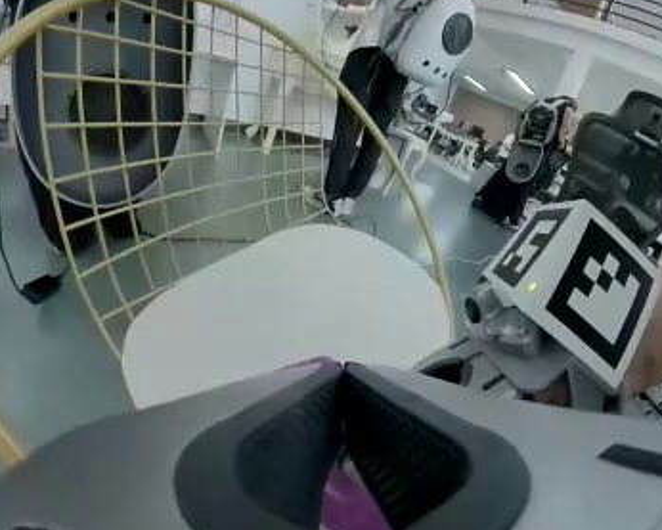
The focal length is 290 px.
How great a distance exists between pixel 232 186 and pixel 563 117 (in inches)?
113.75

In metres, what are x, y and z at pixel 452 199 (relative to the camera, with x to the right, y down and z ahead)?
(1.318, -0.684, 2.922)

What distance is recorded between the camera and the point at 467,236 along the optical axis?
2.250 m

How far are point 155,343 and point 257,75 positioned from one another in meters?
2.219

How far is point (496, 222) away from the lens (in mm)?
2744

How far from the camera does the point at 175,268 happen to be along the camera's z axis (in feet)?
2.900

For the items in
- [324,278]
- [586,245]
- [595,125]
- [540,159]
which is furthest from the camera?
[540,159]

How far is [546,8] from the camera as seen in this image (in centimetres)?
222.8

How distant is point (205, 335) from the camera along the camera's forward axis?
268 millimetres

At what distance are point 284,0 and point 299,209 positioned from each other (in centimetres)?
154.7

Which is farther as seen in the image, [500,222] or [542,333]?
[500,222]

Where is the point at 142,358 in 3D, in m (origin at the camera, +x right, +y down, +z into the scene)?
(-0.156, 0.082, 0.218)

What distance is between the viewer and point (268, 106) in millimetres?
1947

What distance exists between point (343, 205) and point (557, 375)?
5.337 ft

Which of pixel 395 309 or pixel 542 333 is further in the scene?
pixel 395 309

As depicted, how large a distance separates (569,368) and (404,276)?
336 millimetres

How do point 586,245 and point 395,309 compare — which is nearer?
point 586,245

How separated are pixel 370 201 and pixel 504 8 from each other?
370.0 centimetres

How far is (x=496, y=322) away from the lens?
0.517ft

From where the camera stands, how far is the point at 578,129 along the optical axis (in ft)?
2.762

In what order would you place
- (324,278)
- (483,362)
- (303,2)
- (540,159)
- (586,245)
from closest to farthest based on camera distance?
1. (586,245)
2. (483,362)
3. (324,278)
4. (303,2)
5. (540,159)

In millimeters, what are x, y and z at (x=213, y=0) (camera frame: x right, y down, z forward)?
(-137, -291, 232)

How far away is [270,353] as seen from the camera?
0.288 metres
